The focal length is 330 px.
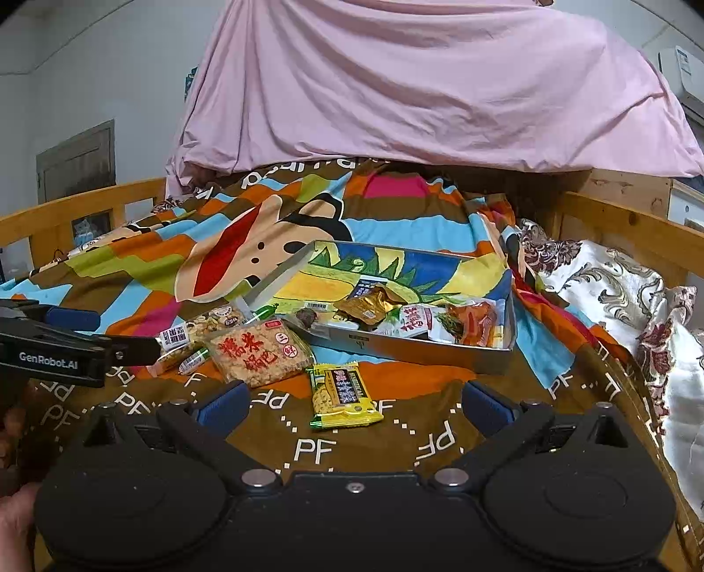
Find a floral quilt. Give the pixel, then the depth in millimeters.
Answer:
(616, 282), 350 millimeters

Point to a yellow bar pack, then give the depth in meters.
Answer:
(341, 394), 0.286 meters

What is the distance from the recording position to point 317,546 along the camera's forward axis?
0.037 metres

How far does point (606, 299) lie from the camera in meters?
0.337

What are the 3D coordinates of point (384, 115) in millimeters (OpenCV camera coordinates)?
(72, -473, 734)

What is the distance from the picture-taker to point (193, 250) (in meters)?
0.503

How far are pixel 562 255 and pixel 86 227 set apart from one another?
200.0cm

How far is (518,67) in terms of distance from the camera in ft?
1.812

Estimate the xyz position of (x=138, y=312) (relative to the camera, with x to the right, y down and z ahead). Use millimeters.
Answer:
(-310, 13, 396)

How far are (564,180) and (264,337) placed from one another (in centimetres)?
76.0

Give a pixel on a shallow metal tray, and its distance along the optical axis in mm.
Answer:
[409,350], 351 mm

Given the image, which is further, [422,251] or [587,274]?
[422,251]

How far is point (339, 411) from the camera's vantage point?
263 mm

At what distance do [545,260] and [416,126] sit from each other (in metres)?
0.440

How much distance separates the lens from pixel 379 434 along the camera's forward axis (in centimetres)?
25.4

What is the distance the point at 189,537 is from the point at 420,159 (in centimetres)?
80.4

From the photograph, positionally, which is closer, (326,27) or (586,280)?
(586,280)

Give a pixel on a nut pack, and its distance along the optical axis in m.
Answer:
[185, 337], 0.340 m

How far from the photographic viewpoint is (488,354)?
319 millimetres

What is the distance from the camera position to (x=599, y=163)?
0.532 metres

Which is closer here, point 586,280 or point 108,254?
point 586,280
